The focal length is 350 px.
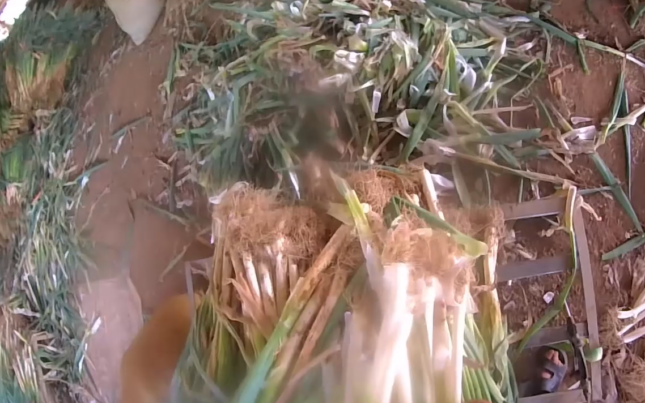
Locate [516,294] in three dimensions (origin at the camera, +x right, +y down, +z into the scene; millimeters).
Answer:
(590, 277, 926)

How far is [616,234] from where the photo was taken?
833 millimetres

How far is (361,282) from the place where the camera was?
568 mm

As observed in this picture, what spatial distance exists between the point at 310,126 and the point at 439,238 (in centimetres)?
71.1

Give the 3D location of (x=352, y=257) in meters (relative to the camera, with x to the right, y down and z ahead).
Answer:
(0.051, 0.094, 0.588)

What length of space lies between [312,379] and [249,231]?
0.292 meters

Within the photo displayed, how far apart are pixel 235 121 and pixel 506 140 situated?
939 millimetres

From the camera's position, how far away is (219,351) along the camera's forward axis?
2.142 feet

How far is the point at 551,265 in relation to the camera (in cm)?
72.0

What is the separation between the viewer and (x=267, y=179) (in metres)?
1.271

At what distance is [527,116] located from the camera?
1.017 m

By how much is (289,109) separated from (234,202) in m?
0.547

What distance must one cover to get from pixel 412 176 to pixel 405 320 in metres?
0.370

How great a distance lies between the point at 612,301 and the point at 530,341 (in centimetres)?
43.5

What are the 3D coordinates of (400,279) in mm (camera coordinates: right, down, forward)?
(110, 111, 480)

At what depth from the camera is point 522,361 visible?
2.831ft

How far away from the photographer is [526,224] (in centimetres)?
94.3

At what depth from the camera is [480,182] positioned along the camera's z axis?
1017mm
